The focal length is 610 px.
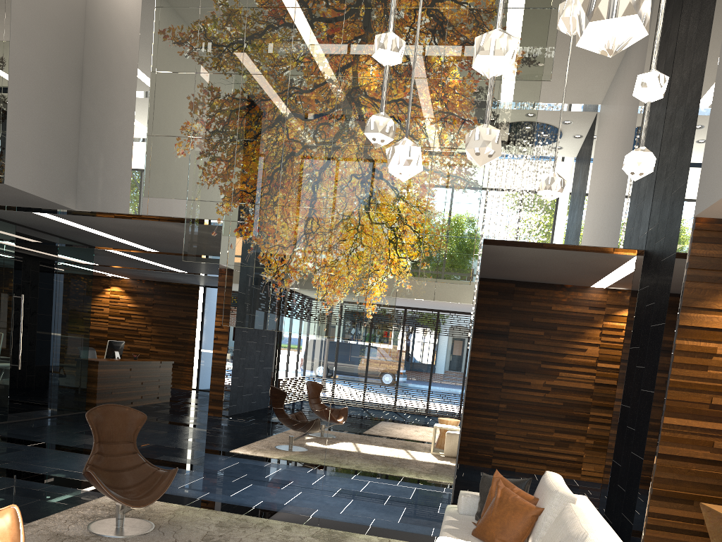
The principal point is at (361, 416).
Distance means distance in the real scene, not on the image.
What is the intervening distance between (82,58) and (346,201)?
3.84m

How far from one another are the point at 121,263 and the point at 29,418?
4.66 meters

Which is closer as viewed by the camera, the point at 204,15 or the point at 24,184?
the point at 204,15

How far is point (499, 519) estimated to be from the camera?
385cm

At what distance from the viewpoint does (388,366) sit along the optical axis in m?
6.42

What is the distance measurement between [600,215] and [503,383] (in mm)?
3474

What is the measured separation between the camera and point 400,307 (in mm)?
6338

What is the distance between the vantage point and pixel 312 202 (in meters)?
5.49

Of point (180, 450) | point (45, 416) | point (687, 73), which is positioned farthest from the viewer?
point (45, 416)

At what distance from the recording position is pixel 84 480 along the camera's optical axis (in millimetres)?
6026

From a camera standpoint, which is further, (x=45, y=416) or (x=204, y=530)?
(x=45, y=416)

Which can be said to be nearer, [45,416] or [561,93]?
[561,93]

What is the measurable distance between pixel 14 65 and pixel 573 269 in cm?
633

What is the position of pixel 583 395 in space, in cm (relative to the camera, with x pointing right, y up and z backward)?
(324, 31, -886)

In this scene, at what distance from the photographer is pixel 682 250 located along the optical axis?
4.67 meters

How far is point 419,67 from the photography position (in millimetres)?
5203

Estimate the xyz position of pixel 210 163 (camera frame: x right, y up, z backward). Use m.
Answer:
(-1.40, 2.35, -5.64)

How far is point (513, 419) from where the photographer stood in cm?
907

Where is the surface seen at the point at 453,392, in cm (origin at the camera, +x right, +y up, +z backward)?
(95, 25, -631)

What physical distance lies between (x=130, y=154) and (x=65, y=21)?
1.43 meters

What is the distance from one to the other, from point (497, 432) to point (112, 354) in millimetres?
7650

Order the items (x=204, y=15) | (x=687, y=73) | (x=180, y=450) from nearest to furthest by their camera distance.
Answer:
(x=687, y=73) < (x=204, y=15) < (x=180, y=450)

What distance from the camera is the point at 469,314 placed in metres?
6.21
